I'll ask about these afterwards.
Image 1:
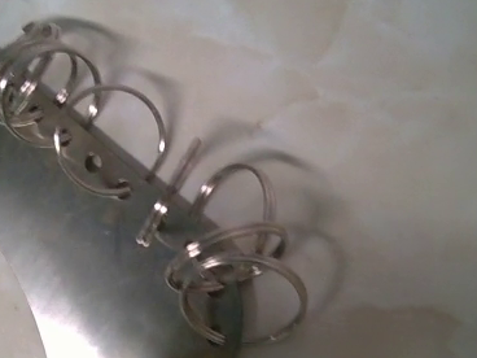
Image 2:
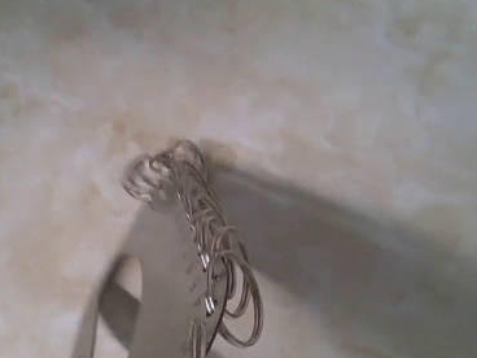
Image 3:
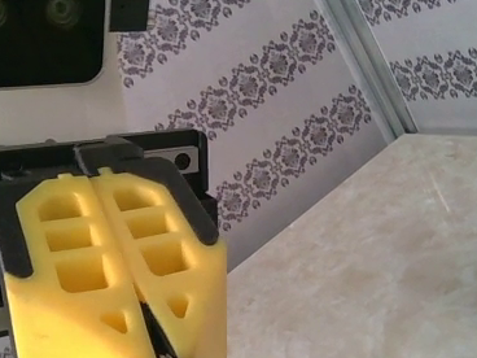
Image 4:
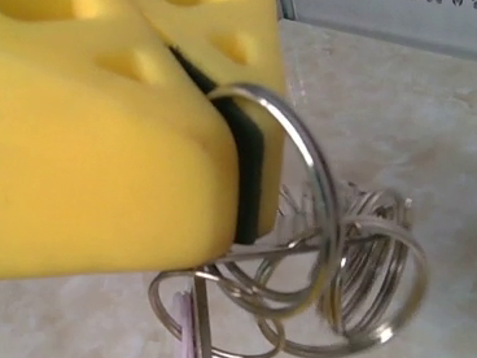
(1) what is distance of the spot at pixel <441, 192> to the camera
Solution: The spot at pixel <441, 192> sits about 44.7 centimetres away.
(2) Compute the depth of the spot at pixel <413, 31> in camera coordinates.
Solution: Around 68.4 centimetres.
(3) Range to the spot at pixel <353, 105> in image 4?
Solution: Close to 58.3 centimetres.
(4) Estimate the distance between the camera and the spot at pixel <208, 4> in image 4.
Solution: I'd estimate 6.6 centimetres.
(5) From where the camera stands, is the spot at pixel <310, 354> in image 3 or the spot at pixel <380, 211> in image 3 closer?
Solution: The spot at pixel <310, 354> in image 3.
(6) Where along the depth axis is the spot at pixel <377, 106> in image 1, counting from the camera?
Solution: Roughly 10.1 centimetres from the viewpoint.
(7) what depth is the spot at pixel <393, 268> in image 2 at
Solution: The camera is 19.3 centimetres from the spot at pixel <393, 268> in image 2.
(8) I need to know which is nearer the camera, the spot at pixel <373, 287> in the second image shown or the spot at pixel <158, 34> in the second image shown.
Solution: Should be the spot at pixel <373, 287> in the second image shown.
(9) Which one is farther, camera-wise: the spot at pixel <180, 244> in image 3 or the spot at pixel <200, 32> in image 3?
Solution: The spot at pixel <200, 32> in image 3 is farther.
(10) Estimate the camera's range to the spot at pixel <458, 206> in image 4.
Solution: It's roughly 42.9 centimetres from the lens.
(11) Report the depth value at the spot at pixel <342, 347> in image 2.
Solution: Looks like 18.4 centimetres.
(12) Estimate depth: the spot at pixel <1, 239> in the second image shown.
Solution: Close to 25.6 centimetres.
